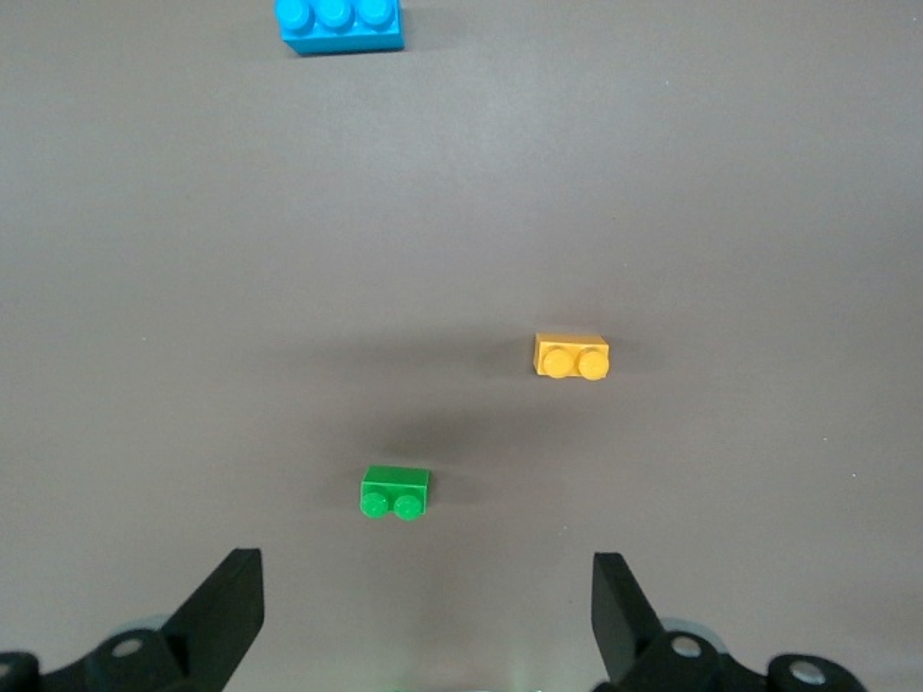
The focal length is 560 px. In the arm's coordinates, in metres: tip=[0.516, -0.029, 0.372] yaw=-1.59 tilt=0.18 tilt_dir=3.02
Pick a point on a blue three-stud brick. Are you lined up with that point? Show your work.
Blue three-stud brick: at (315, 25)
Where the gripper would land: (462, 311)
Gap right in the image ≈ -0.110 m
Gap up in the image ≈ 0.237 m
Image right, in the arm's axes = (cos(yaw), sin(yaw)) = (cos(-1.59), sin(-1.59)) = (-0.019, -1.000)
Image up, in the arm's axes = (-sin(yaw), cos(yaw)) = (1.000, -0.019)
Move = gap right × image right + gap up × image up = -0.110 × (-0.019, -1.000) + 0.237 × (1.000, -0.019) = (0.239, 0.105) m
New position = tip + move = (0.516, -0.029) + (0.239, 0.105) = (0.755, 0.076) m
Distance to move = √(0.239² + 0.105²) = 0.261 m
Lined up (within 0.02 m)? 0.261 ≥ 0.02, so no
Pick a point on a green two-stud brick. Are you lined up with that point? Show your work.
Green two-stud brick: at (392, 489)
Where the gripper would land: (462, 311)
Gap right in the image ≈ -0.069 m
Gap up in the image ≈ -0.162 m
Image right, in the arm's axes = (cos(yaw), sin(yaw)) = (cos(-1.59), sin(-1.59)) = (-0.019, -1.000)
Image up, in the arm's axes = (-sin(yaw), cos(yaw)) = (1.000, -0.019)
Move = gap right × image right + gap up × image up = -0.069 × (-0.019, -1.000) + (-0.162) × (1.000, -0.019) = (-0.161, 0.072) m
New position = tip + move = (0.516, -0.029) + (-0.161, 0.072) = (0.355, 0.043) m
Distance to move = √((-0.161)² + 0.072²) = 0.176 m
Lined up (within 0.02 m)? 0.176 ≥ 0.02, so no
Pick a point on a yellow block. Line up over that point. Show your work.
Yellow block: at (563, 353)
Where the gripper would land: (462, 311)
Gap right in the image ≈ 0.089 m
Gap up in the image ≈ -0.030 m
Image right, in the arm's axes = (cos(yaw), sin(yaw)) = (cos(-1.59), sin(-1.59)) = (-0.019, -1.000)
Image up, in the arm's axes = (-sin(yaw), cos(yaw)) = (1.000, -0.019)
Move = gap right × image right + gap up × image up = 0.089 × (-0.019, -1.000) + (-0.030) × (1.000, -0.019) = (-0.032, -0.088) m
New position = tip + move = (0.516, -0.029) + (-0.032, -0.088) = (0.484, -0.117) m
Distance to move = √((-0.032)² + (-0.088)²) = 0.094 m
Already lined up (within 0.02 m)? 0.094 ≥ 0.02, so no
